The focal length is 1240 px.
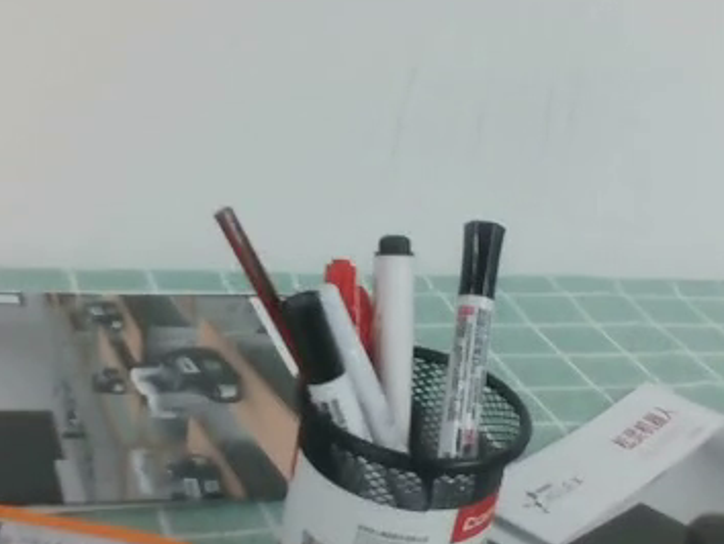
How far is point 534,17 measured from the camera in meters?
0.783

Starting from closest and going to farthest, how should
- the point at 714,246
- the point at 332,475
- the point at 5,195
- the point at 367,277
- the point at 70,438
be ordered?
the point at 332,475, the point at 70,438, the point at 5,195, the point at 367,277, the point at 714,246

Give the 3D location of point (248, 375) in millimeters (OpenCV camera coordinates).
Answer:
(-61, 56, 661)

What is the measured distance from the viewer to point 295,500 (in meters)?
0.463

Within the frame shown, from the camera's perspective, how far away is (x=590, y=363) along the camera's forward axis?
76.3cm

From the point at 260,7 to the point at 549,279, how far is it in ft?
0.969

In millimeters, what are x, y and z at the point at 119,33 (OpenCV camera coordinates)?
(-135, -133, 695)

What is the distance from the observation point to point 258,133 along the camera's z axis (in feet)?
2.470

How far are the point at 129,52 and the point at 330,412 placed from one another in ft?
1.106

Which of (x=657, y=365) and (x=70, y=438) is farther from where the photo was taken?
(x=657, y=365)

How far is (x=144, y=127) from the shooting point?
726 mm

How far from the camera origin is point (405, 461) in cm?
42.9

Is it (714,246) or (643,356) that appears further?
(714,246)

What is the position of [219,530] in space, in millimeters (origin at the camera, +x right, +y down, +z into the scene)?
(-62, 113, 532)

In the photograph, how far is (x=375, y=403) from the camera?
438 millimetres

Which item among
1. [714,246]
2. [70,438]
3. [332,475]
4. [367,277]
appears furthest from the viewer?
[714,246]

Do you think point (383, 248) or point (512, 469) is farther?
point (512, 469)

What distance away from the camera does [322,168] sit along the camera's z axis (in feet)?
2.556

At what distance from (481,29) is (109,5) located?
0.751 feet

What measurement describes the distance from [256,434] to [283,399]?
0.040 m

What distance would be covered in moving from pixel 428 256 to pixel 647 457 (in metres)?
0.237

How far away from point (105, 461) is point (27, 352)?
0.109 metres

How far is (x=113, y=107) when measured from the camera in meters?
0.714
